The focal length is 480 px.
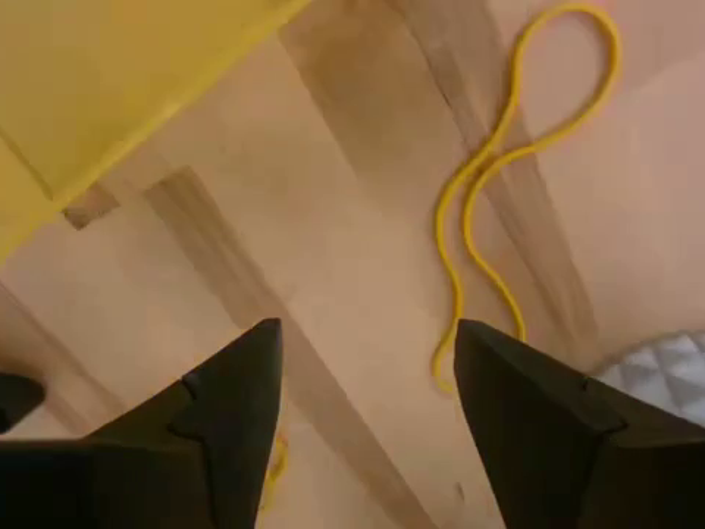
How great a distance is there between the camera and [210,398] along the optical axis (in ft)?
0.222

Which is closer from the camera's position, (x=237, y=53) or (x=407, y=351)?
(x=237, y=53)

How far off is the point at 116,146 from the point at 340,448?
0.143m

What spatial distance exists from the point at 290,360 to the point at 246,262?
0.043 m

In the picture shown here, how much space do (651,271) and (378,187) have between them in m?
0.112

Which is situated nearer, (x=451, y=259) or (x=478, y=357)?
(x=478, y=357)

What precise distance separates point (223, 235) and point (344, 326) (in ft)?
0.181

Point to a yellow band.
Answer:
(495, 165)

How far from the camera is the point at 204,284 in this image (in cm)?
16.5

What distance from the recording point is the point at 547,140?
0.162 m

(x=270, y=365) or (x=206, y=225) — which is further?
(x=206, y=225)

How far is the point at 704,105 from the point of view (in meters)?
0.165

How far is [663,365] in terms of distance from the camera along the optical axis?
19.0 cm

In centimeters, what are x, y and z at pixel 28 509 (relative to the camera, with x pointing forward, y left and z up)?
(3.5, 2.5, -1.9)

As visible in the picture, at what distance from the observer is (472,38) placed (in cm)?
14.8

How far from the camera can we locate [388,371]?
0.188m

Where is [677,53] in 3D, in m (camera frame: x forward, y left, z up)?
(0.157, -0.105, 0.068)

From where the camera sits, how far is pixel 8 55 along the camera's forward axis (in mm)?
132
